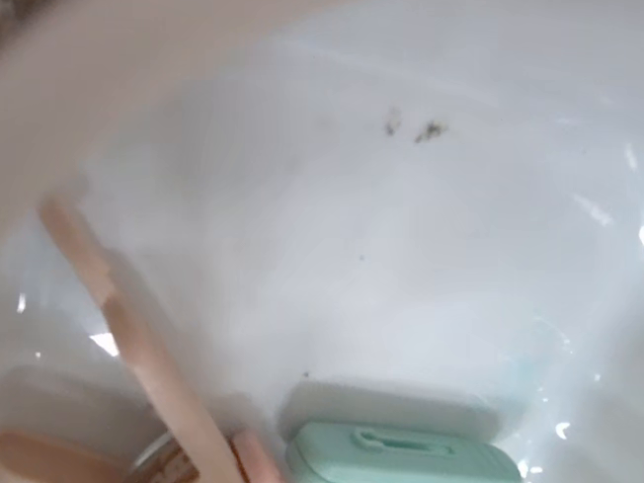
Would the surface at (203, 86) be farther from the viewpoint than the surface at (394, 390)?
no
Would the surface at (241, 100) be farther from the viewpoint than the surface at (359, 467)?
no
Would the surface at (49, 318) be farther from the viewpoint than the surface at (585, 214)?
no
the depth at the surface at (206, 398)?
12.0 cm
